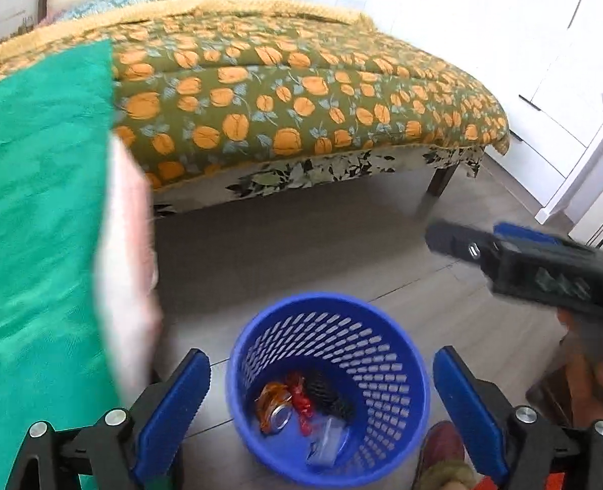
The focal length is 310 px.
- What's the range from the camera to the point at (190, 97) (centimeters)?
= 41.2
- What's the range from the camera to the point at (329, 20) (centimeters)?
= 107.4
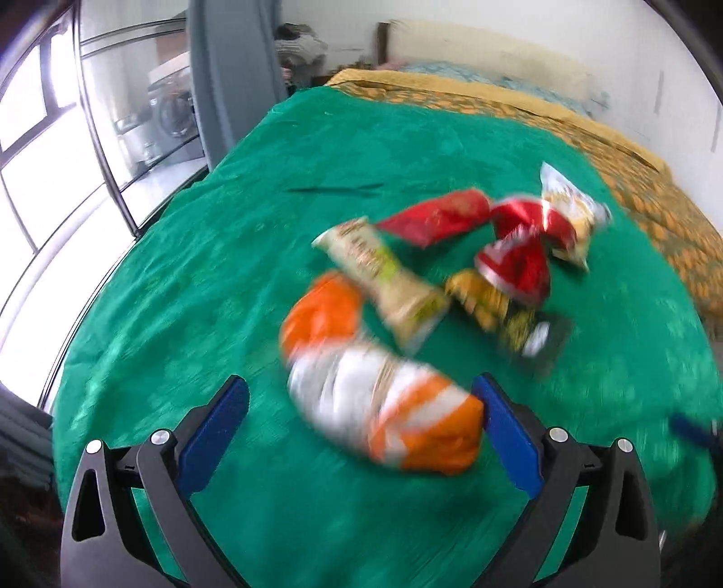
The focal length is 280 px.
- What's the range from the camera to the point at (570, 407) (centimeters)?
= 11.4
- What's the range from the camera to the point at (360, 137) (centimeters)?
= 36.8
